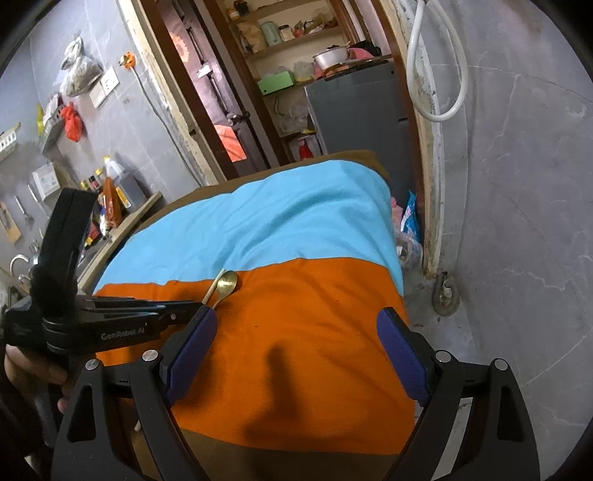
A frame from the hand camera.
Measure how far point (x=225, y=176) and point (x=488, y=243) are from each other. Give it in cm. 90.7 centimetres
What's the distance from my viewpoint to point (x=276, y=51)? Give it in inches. 52.0 inches
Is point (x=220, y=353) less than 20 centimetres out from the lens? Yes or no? yes
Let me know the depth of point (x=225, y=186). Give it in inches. 15.0 inches
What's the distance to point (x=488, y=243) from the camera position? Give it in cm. 50.2 centimetres
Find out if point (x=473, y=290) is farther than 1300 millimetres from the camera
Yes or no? no
